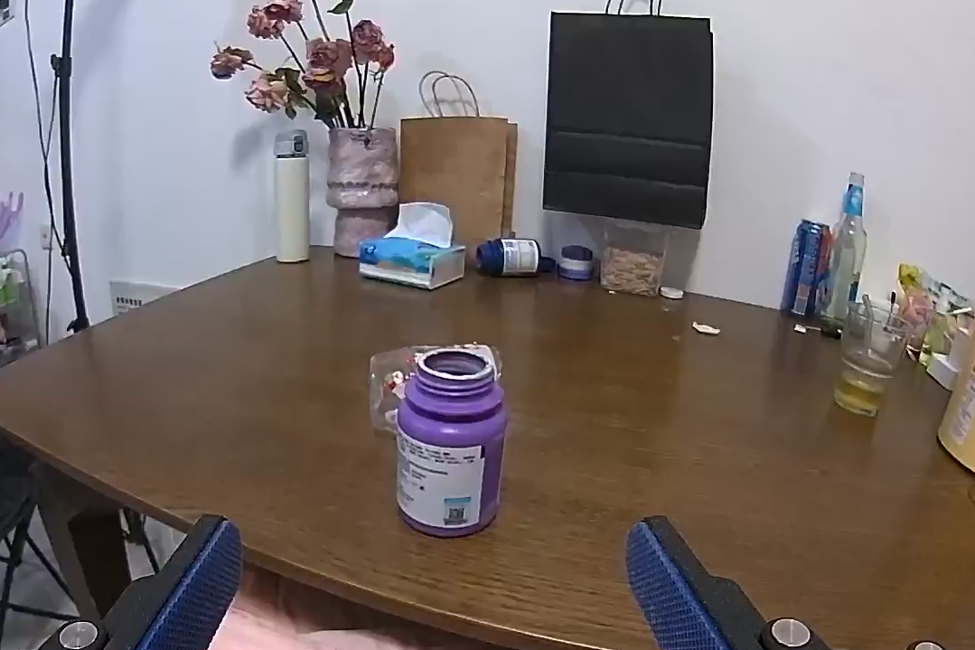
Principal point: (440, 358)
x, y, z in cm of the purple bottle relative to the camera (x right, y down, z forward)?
0.9, 2.6, 29.5
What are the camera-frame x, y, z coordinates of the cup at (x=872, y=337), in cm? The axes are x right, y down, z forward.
46.3, -3.1, 44.9
